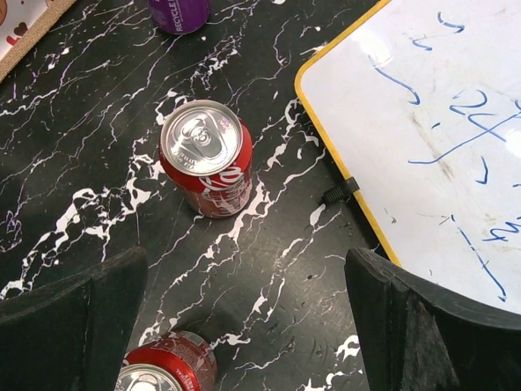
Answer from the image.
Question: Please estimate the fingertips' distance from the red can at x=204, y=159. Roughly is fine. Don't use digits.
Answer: Four inches.

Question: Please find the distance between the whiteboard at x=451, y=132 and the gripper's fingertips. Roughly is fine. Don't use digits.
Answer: Nine inches.

